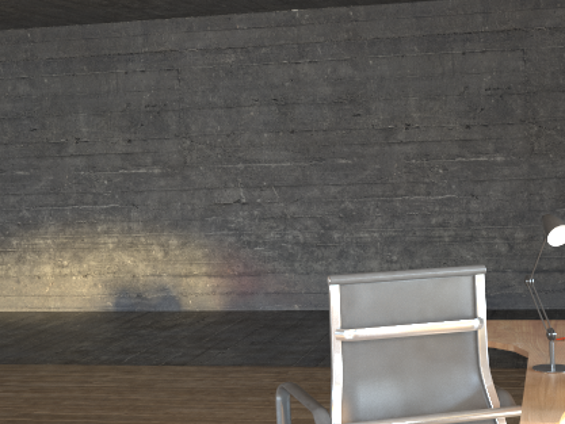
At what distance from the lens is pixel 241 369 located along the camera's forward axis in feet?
24.2

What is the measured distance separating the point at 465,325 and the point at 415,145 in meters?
7.01

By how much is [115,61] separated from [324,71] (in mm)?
1917

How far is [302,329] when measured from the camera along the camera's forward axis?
368 inches

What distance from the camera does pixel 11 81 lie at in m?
10.9

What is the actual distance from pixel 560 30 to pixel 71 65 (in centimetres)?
432

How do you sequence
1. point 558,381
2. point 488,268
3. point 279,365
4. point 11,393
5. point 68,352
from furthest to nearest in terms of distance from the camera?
point 488,268
point 68,352
point 279,365
point 11,393
point 558,381

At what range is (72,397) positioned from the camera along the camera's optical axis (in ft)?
22.0

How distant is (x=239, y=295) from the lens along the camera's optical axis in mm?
10554

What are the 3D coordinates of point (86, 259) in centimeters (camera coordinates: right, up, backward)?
(-178, -42, -1085)

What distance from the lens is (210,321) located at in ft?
32.6

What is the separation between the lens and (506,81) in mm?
9926

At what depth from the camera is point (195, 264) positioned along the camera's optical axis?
34.9 ft

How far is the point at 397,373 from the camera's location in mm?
3193

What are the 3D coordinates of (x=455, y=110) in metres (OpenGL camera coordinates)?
(1.45, 0.86, -10.03)

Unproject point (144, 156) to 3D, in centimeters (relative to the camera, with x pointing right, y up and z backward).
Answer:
(-124, 50, -1067)

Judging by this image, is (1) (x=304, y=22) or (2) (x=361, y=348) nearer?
(2) (x=361, y=348)

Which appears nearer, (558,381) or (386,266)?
(558,381)

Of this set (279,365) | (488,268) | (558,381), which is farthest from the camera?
(488,268)

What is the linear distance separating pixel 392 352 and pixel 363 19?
23.8 ft

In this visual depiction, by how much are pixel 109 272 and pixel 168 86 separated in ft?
5.81

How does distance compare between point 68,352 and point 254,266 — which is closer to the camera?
point 68,352

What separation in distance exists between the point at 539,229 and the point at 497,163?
64 centimetres
